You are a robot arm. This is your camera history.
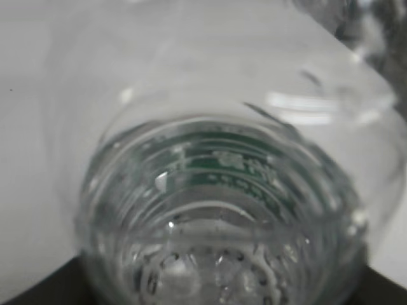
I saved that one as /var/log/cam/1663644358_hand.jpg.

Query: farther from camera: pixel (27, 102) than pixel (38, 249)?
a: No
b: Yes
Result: b
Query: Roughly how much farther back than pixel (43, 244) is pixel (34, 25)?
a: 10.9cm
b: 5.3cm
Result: a
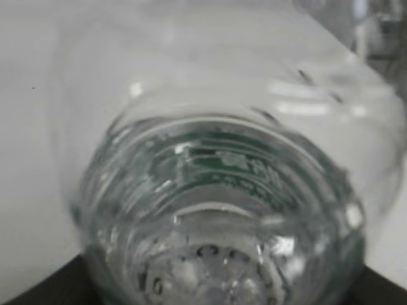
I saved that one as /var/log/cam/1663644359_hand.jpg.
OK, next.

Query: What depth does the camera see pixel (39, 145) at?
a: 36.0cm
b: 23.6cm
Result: b
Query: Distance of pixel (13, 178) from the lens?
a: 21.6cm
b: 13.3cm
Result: a
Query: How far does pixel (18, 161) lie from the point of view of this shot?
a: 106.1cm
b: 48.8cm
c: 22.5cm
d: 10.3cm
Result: c
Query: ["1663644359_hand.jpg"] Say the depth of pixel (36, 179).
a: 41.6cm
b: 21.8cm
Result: b
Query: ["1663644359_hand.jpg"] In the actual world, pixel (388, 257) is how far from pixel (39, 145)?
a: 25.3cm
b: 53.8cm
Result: a
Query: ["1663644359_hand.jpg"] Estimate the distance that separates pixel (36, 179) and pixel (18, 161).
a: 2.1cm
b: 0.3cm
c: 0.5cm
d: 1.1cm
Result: a
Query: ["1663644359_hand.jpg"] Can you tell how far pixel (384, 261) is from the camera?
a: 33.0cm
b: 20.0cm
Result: b
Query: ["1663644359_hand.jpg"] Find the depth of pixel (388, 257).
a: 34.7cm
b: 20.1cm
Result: b
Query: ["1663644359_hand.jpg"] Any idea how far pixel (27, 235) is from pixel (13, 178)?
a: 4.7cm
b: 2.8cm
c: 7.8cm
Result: a
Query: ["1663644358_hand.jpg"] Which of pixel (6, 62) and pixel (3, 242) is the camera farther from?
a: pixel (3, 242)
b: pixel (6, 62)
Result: b
